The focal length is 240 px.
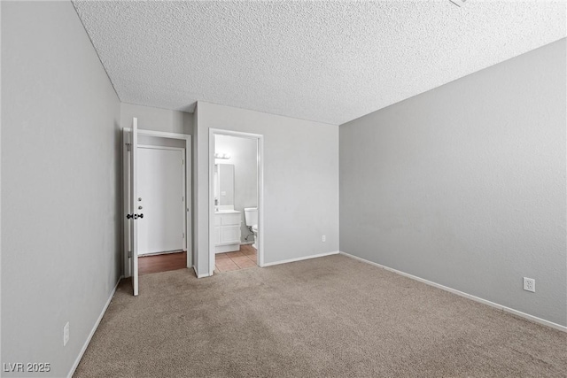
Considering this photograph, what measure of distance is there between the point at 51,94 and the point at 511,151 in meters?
3.65

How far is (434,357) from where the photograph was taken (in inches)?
68.6

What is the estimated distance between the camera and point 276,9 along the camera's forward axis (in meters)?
1.69

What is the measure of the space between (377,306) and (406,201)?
5.07 feet

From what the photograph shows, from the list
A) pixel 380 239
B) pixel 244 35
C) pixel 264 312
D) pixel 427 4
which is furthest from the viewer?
pixel 380 239

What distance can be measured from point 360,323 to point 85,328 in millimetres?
2208

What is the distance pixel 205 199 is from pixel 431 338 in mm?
2903

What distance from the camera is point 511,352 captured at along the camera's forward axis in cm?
179

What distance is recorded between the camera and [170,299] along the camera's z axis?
8.70ft

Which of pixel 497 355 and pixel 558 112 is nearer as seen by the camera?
pixel 497 355

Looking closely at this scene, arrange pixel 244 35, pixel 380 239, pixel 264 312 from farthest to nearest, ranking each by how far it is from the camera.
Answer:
pixel 380 239
pixel 264 312
pixel 244 35

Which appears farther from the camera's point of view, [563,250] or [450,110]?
[450,110]

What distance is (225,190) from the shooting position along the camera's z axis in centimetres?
534

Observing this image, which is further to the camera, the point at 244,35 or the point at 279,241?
the point at 279,241

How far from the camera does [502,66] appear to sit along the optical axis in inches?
94.6

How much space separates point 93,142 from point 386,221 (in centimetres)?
367

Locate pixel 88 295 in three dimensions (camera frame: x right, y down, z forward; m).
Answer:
(-1.52, 0.83, 1.89)

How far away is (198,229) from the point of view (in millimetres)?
3314

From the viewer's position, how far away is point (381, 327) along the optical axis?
6.90 ft

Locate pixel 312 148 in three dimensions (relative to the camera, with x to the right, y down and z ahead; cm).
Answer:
(52, -73, 434)

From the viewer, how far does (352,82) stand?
283cm

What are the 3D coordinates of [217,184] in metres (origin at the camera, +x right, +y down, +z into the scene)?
(-1.43, -0.10, 5.27)

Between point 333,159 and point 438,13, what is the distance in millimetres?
2914
